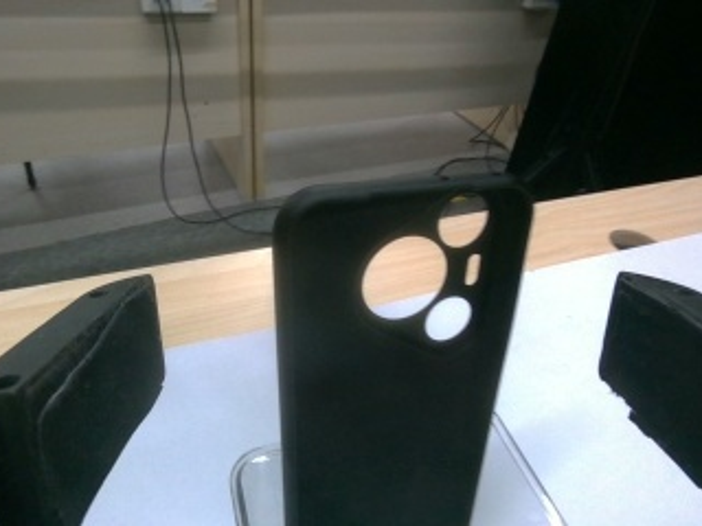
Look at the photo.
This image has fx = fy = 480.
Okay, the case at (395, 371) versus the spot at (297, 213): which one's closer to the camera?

the spot at (297, 213)

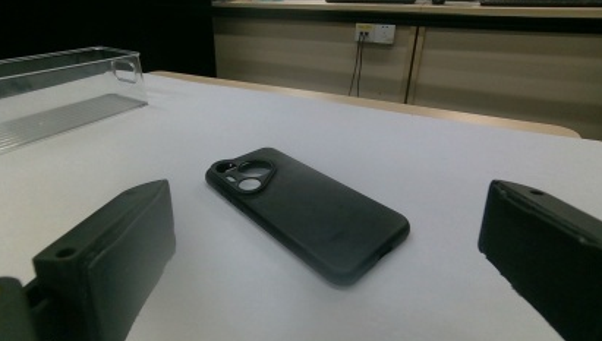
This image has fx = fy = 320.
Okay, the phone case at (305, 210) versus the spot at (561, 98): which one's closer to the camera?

the phone case at (305, 210)

